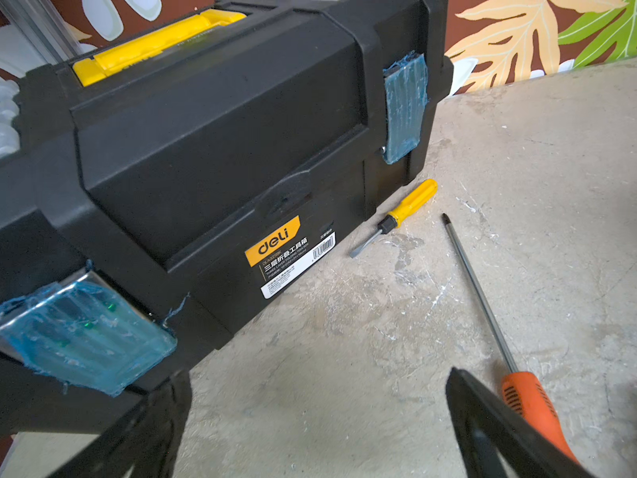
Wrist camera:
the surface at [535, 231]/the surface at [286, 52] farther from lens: The surface at [535, 231]
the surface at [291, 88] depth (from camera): 6.0 inches
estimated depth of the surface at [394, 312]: 9.1 inches
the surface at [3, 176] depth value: 4.3 inches
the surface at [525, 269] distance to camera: 9.1 inches
